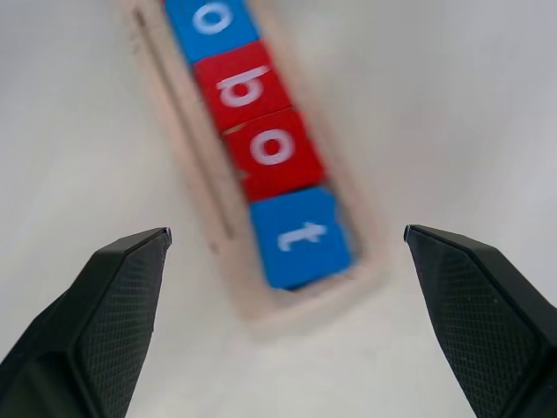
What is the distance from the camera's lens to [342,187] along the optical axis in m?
0.140

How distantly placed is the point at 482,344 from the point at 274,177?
0.259 feet

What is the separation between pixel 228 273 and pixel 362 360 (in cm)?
5.7

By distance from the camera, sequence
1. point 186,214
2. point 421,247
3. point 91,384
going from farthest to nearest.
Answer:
point 186,214 → point 421,247 → point 91,384

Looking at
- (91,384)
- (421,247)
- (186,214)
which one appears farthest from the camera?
(186,214)

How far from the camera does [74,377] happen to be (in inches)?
2.19

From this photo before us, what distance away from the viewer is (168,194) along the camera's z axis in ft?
0.450

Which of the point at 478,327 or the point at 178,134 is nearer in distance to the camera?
the point at 478,327

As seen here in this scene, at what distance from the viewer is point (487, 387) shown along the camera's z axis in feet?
0.226

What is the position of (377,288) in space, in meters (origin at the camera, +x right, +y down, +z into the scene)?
(0.037, 0.029, 0.129)

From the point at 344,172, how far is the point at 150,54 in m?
0.099

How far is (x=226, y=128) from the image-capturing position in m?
0.128

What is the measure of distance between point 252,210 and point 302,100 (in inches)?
2.32

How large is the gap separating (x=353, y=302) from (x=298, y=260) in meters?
0.032

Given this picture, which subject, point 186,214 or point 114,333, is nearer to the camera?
point 114,333

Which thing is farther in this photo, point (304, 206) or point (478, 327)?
point (304, 206)

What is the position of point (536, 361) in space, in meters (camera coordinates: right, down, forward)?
(0.042, 0.025, 0.057)

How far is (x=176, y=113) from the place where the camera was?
145 millimetres

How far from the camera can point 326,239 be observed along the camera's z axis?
11.5 cm

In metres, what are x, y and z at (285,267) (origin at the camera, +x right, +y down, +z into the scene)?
(0.002, 0.019, 0.112)

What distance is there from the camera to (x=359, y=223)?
0.137 metres

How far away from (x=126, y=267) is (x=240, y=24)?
110 millimetres

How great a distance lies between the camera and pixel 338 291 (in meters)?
0.130
